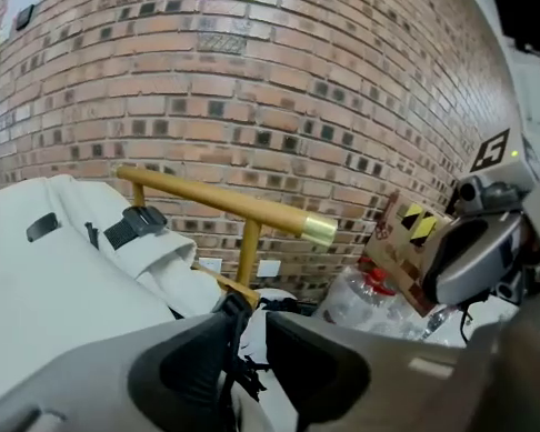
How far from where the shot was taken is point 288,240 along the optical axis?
64.0 cm

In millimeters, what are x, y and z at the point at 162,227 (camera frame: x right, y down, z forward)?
(-99, 9, 136)

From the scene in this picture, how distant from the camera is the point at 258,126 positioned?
44.1cm

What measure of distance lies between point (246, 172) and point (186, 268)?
391 mm

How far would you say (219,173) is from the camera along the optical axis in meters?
0.473

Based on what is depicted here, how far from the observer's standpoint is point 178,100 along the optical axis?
1.178ft

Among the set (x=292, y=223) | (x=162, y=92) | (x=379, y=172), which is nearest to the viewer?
(x=292, y=223)

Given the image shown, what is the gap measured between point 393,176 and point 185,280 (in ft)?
2.593

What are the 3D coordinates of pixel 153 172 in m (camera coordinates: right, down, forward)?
(-0.176, -0.071, 0.220)

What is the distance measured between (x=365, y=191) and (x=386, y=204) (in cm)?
15.4

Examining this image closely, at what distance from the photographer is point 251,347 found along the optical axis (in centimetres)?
43.1

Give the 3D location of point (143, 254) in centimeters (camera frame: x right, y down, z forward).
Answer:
(-9.9, 2.9, 10.7)

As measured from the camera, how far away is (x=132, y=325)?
0.190ft

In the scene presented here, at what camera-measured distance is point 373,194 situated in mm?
635

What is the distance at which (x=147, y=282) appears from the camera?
9.6 cm

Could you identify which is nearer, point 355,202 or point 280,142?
point 280,142

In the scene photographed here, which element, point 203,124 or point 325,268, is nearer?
point 203,124

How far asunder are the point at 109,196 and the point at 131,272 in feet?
0.323

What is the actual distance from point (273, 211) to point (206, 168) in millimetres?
369

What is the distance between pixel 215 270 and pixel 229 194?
52.4 centimetres

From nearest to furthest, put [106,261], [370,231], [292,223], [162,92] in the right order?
[106,261]
[292,223]
[162,92]
[370,231]

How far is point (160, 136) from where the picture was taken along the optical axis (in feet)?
1.261

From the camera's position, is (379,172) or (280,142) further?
(379,172)
